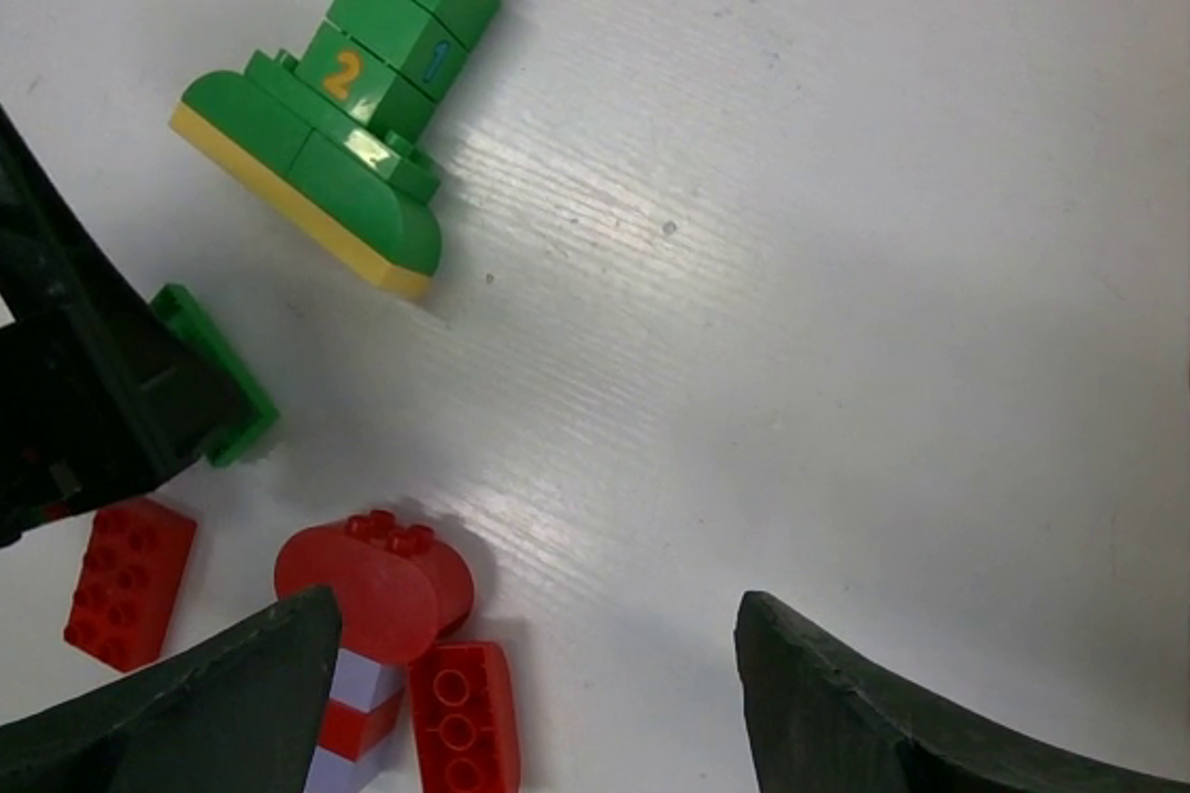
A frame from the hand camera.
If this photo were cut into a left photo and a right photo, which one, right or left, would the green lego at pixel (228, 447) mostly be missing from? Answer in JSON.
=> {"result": "right"}
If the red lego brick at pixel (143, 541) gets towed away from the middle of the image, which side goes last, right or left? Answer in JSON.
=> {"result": "right"}
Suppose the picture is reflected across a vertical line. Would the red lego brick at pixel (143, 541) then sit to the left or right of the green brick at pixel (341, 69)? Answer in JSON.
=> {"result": "right"}
